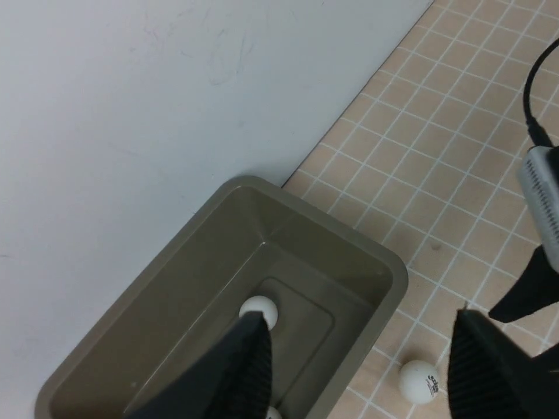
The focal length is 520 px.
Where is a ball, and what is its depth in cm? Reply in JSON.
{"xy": [418, 374], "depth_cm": 49.1}
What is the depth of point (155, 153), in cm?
45.8
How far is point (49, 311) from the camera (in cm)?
43.9
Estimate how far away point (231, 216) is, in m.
0.554
